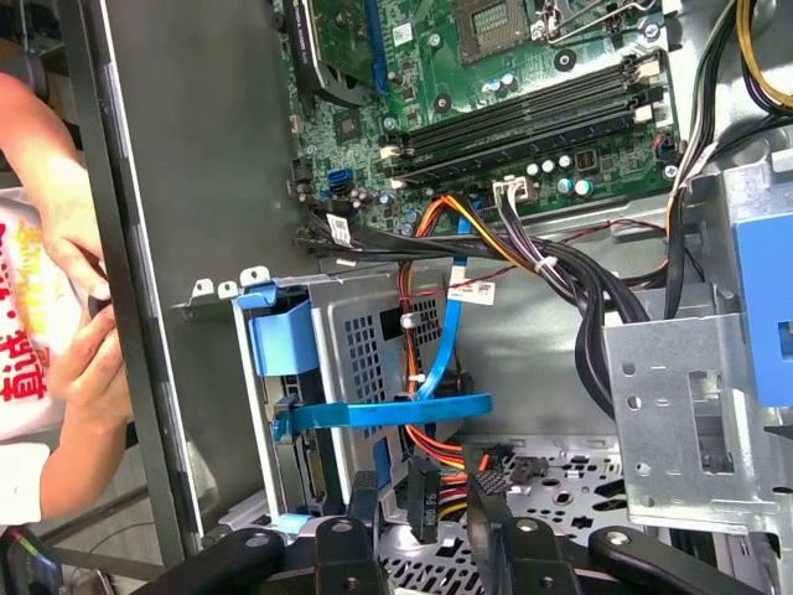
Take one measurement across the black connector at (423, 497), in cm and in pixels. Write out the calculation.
Real size ≈ 2.6 cm
Endpoints: (421, 542), (425, 459)
Size in the image = √((425 − 421)² + (542 − 459)²) = 83 px
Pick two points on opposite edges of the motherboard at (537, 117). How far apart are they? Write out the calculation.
Real size ≈ 24.8 cm
Endpoints: (290, 117), (673, 117)
Size in the image = 673 − 290 = 383 px
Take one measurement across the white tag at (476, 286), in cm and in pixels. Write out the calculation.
Real size ≈ 2.4 cm
Endpoints: (450, 281), (494, 290)
Size in the image = √((494 − 450)² + (290 − 281)²) = 45 px
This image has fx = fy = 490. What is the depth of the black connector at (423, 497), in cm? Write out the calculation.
Distance from the camera = focal length × real size / size in the image = 490 × 2.6 / 83 = 15.3 cm
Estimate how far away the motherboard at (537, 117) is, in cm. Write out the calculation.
Distance from the camera = focal length × real size / size in the image = 490 × 24.8 / 383 = 31.7 cm
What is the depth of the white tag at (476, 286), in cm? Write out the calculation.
Distance from the camera = focal length × real size / size in the image = 490 × 2.4 / 45 = 26.1 cm
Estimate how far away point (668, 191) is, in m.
0.259
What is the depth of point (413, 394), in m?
0.267
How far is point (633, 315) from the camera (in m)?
0.202
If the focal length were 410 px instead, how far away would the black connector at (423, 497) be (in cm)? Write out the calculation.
Distance from the camera = focal length × real size / size in the image = 410 × 2.6 / 83 = 12.8 cm
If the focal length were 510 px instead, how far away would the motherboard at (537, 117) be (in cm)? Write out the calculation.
Distance from the camera = focal length × real size / size in the image = 510 × 24.8 / 383 = 33.0 cm
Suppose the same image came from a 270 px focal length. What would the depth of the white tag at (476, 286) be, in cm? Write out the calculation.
Distance from the camera = focal length × real size / size in the image = 270 × 2.4 / 45 = 14.4 cm
